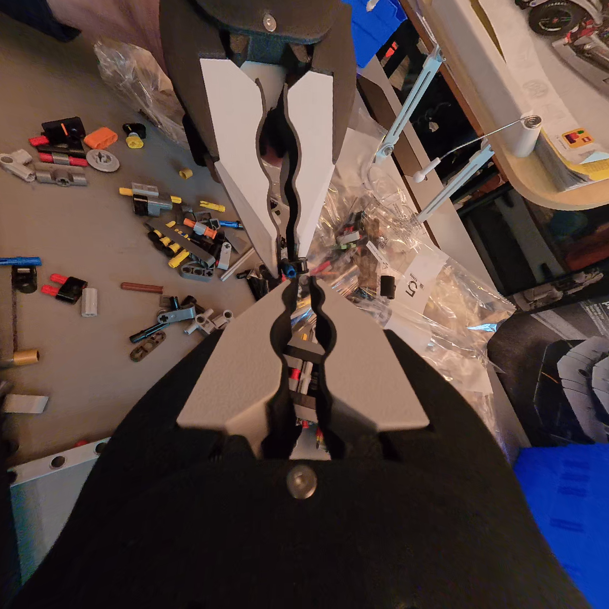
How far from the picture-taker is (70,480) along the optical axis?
0.127m

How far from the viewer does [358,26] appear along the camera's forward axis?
1.548ft

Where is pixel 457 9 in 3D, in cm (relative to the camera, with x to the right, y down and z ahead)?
(14.9, -28.8, 24.9)

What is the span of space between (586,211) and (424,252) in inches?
68.00

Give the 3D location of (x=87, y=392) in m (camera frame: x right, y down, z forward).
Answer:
(-0.120, 0.049, 0.142)

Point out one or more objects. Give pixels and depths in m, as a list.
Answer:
- black connector (299, 265): 0.141 m

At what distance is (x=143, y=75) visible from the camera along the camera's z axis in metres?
0.212

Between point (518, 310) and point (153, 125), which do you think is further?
point (518, 310)

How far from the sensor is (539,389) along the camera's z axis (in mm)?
366

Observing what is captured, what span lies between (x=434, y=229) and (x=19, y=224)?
1.714 feet

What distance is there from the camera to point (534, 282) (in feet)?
3.347

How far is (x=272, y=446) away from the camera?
6.93 inches

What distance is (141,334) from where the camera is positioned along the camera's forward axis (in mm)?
160

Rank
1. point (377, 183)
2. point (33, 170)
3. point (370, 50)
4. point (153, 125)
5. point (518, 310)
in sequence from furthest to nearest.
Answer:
point (370, 50), point (518, 310), point (377, 183), point (153, 125), point (33, 170)

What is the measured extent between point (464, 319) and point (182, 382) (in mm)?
321

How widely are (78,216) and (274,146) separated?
13.7cm

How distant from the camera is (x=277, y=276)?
0.148 m

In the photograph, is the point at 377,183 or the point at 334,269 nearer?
the point at 334,269
